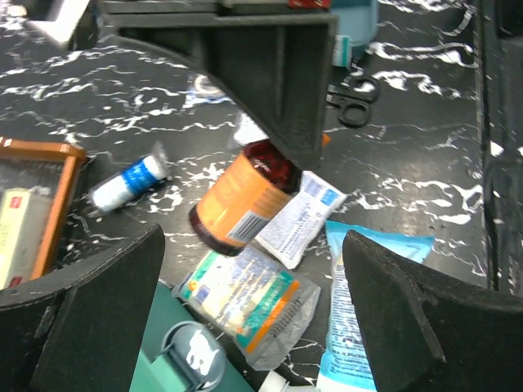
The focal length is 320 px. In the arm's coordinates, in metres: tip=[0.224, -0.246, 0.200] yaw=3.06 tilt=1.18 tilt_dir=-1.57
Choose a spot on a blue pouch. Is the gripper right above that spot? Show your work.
Blue pouch: pixel (344, 367)
Spot straight below the gripper: (291, 269)
Error right in the picture ≈ 0.044 m
Error up in the picture ≈ -0.084 m
Picture right, in the arm's axes = (cos(yaw), sin(yaw)) = (cos(3.06), sin(3.06)) = (-0.997, 0.082)
Picture up, in the arm's axes = (-sin(yaw), cos(yaw)) = (-0.082, -0.997)
Move = error right * picture right + error up * picture up = 0.044 * (-0.997, 0.082) + (-0.084) * (-0.082, -0.997) = (-0.037, 0.087) m
New position = tip + move = (0.224, -0.246) + (-0.037, 0.087) = (0.187, -0.159) m
Distance to move = sqrt((-0.037)^2 + 0.087^2) = 0.095 m
Lined up (within 0.02 m)? 0.095 >= 0.02, so no
